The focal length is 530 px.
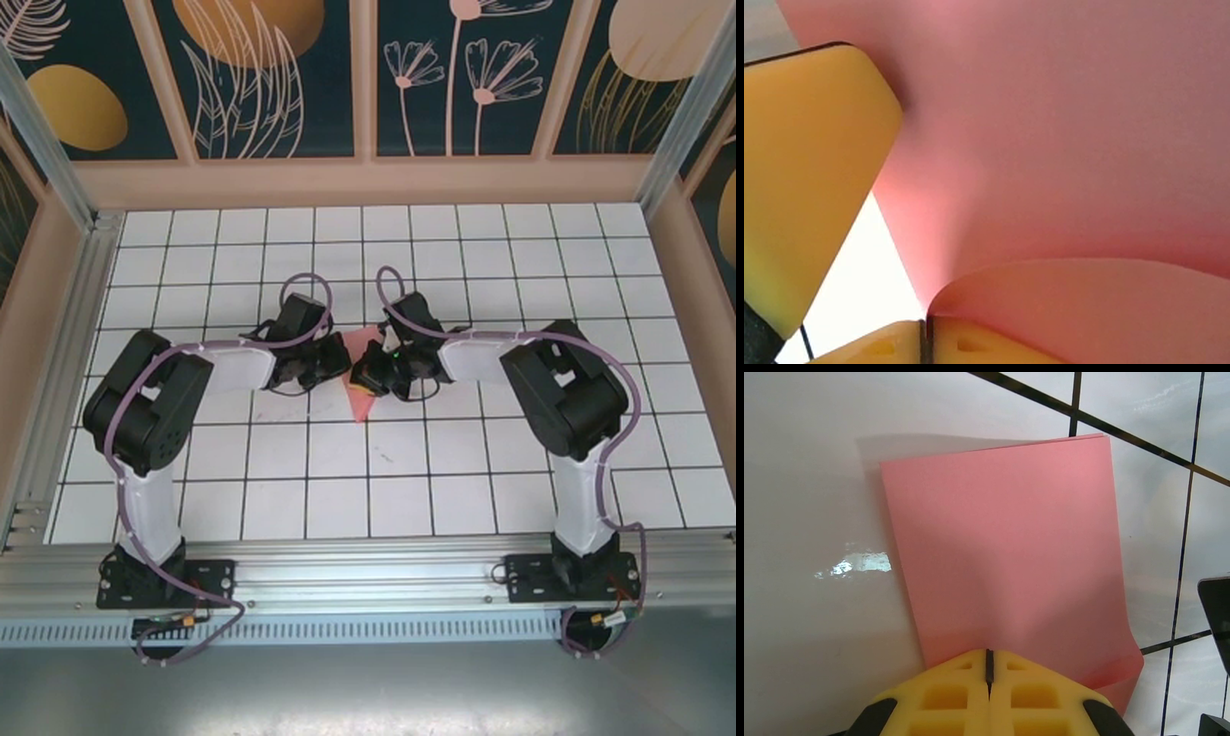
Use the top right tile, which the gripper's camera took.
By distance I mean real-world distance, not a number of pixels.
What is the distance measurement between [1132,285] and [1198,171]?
17mm

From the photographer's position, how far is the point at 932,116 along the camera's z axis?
84 millimetres

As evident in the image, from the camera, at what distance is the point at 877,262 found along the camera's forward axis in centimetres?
11.4

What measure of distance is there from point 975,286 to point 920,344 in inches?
0.51

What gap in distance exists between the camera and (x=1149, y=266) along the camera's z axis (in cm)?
6.7

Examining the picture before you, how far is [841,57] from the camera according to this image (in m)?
0.076

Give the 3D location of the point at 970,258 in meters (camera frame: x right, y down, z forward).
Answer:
(-0.003, 0.013, 0.092)

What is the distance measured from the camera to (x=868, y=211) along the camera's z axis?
109mm

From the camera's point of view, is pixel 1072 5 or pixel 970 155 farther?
pixel 970 155

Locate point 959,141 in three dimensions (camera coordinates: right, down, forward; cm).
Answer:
(-0.4, -0.6, 8.2)

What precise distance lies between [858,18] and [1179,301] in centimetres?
6.3

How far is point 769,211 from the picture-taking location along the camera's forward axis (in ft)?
0.204

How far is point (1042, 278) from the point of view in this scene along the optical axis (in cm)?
7.7

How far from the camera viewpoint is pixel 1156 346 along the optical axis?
2.70 inches

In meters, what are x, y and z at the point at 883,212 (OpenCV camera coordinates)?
(-0.021, 0.006, 0.104)

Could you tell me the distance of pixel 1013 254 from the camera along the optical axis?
84 millimetres
